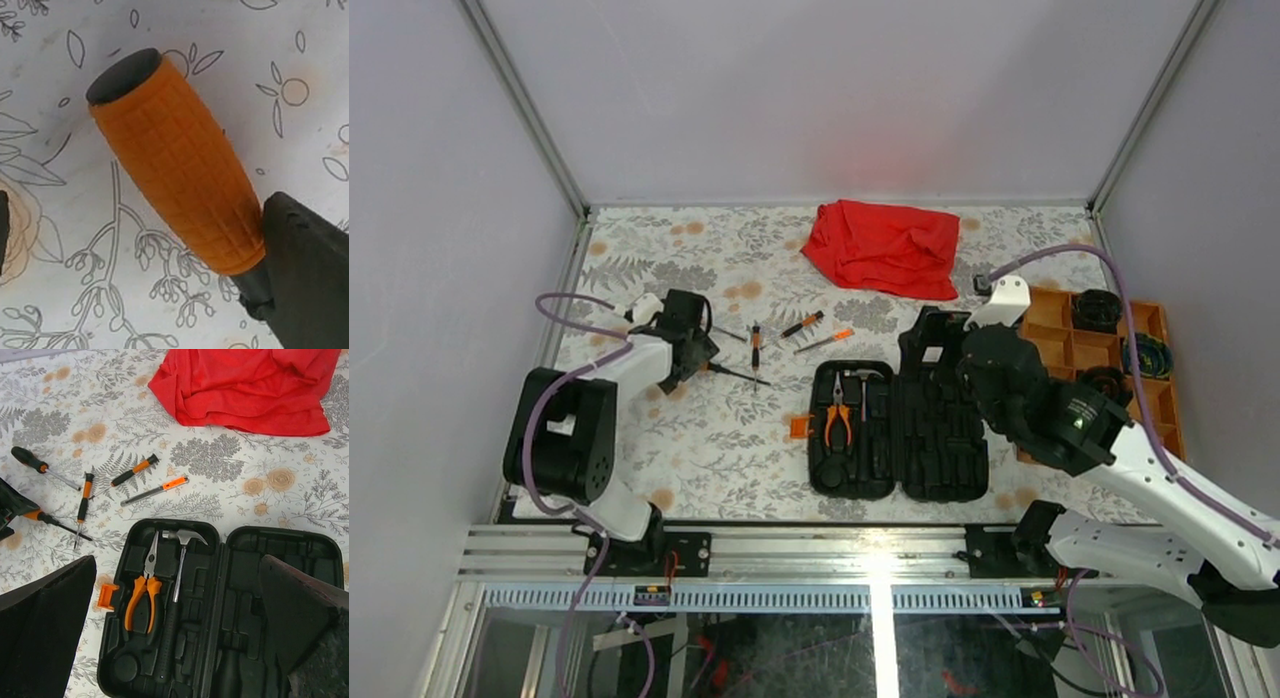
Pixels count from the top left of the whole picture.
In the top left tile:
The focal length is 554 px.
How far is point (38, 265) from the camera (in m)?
0.163
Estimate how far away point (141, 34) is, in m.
0.148
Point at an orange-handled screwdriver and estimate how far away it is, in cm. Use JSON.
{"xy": [179, 161], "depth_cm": 12.9}
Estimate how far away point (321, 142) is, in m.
0.165
